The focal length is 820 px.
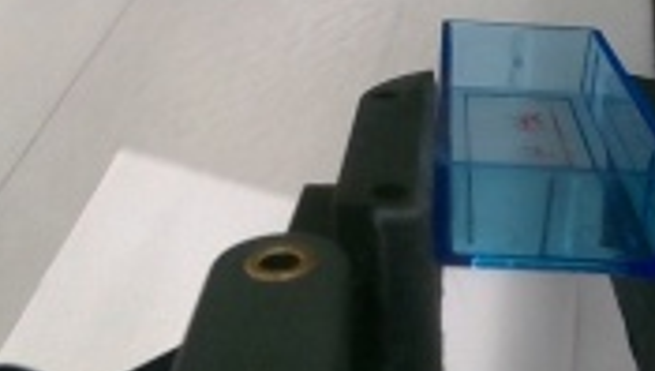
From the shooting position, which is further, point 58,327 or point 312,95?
point 312,95

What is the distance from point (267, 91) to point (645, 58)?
164 millimetres

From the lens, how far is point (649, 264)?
0.281 feet

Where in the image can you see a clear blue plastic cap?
(548,151)

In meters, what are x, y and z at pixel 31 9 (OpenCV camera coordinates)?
(-0.098, -0.059, 0.299)

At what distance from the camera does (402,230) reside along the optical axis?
0.08 m

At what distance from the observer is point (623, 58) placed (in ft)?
1.09

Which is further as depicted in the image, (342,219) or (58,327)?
(58,327)

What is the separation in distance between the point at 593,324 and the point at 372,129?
16.9 centimetres

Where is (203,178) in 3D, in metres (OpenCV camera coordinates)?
(-0.037, -0.002, 0.261)

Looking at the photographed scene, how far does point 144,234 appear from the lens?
24.5 cm

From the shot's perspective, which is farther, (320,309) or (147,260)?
(147,260)

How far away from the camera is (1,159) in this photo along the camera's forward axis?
256 mm

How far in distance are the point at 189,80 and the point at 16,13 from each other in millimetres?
62

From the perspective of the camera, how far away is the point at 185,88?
0.934 ft

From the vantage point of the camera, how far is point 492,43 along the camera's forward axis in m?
0.13

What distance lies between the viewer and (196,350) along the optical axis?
70 millimetres

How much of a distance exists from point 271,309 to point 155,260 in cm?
17.1
